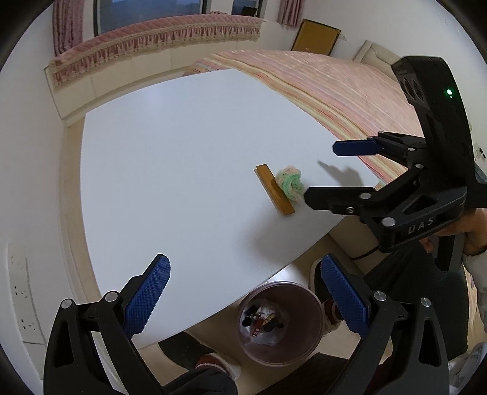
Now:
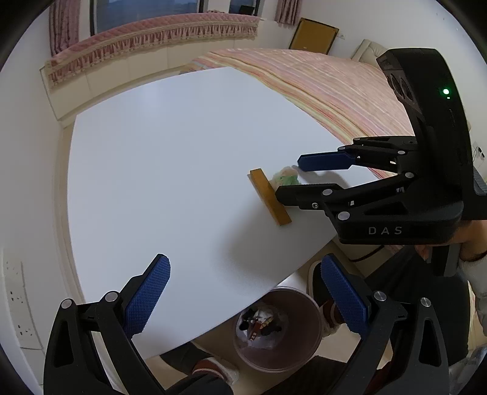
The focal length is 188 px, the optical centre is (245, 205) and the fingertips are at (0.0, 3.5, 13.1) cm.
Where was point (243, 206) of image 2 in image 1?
[249, 201]
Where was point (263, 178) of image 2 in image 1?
[269, 173]
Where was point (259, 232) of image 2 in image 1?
[264, 223]
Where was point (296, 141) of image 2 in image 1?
[299, 141]
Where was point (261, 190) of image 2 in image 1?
[267, 184]
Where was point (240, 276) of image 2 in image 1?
[245, 266]
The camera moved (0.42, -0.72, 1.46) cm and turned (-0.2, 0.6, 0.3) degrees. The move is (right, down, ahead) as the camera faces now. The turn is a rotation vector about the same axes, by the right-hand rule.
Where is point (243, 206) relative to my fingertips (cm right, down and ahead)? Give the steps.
Match in image 1: (249, 201)
Lens distortion: small
With the camera's turn undone = (249, 201) rotated by (0.2, -0.6, -0.3) degrees = (247, 200)
Disparity in y = 200 - 206 = -6 px, too small to triangulate
Depth by eye: about 15.7 cm
Right of the camera = (x - centre x) * depth / focal length = (243 - 245) * 15.7 / 188 = -0.2 cm
Down from the camera = (y - centre y) * depth / focal length = (206 - 205) * 15.7 / 188 = 0.1 cm
Offset = (right, down, depth) - fingertips = (-0.2, 0.1, 15.7) - (0.0, 3.5, 13.1) = (-0.2, -3.4, 2.6) cm
Between the fingers? no
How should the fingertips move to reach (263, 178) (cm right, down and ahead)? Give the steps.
Match in image 1: (269, 173)
Lens distortion: small
With the camera's turn undone = (269, 173) rotated by (0.2, -0.6, -0.3) degrees = (267, 172)
Disparity in y = 172 - 178 = -6 px, too small to triangulate
Depth by eye: about 17.1 cm
Right of the camera = (x - centre x) * depth / focal length = (263 - 245) * 17.1 / 188 = 1.6 cm
Down from the camera = (y - centre y) * depth / focal length = (178 - 205) * 17.1 / 188 = -2.5 cm
Offset = (right, down, depth) - fingertips = (1.6, -2.5, 17.1) - (0.0, 3.5, 13.1) = (1.6, -6.0, 4.0) cm
Between the fingers? no
